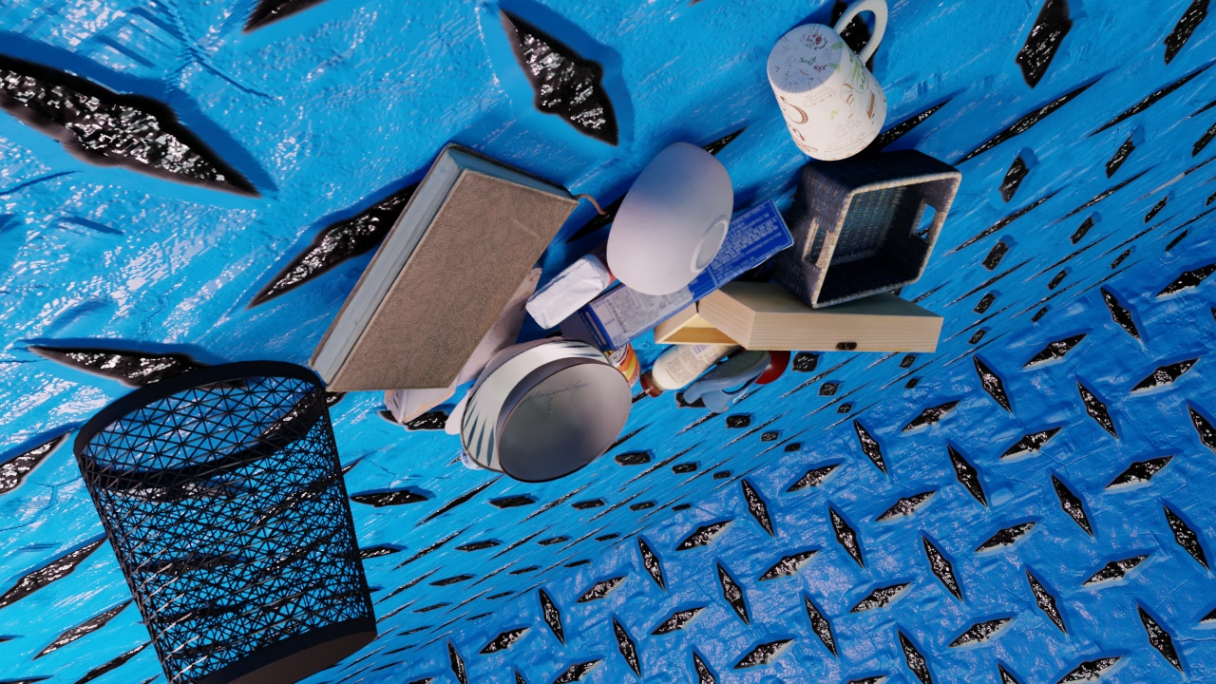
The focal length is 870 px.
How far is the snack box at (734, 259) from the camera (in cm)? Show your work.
Edge pixels: (568, 338), (780, 212)
Physical span ~ 24.9 cm
Span in the image = sqrt((780 - 568)**2 + (338 - 212)**2) = 247 px
Depth = focal length * physical span / span in the image = 870 * 24.9 / 247 = 87.7 cm
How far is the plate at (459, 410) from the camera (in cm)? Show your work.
Edge pixels: (446, 433), (554, 336)
Physical span ~ 16.9 cm
Span in the image = sqrt((554 - 446)**2 + (433 - 336)**2) = 145 px
Depth = focal length * physical span / span in the image = 870 * 16.9 / 145 = 101.4 cm
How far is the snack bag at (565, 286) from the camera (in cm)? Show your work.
Edge pixels: (527, 312), (605, 255)
Physical span ~ 9.0 cm
Span in the image = sqrt((605 - 527)**2 + (312 - 255)**2) = 97 px
Depth = focal length * physical span / span in the image = 870 * 9.0 / 97 = 80.7 cm
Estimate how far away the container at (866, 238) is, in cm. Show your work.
Edge pixels: (775, 278), (959, 172)
Physical span ~ 23.3 cm
Span in the image = sqrt((959 - 775)**2 + (278 - 172)**2) = 212 px
Depth = focal length * physical span / span in the image = 870 * 23.3 / 212 = 95.6 cm
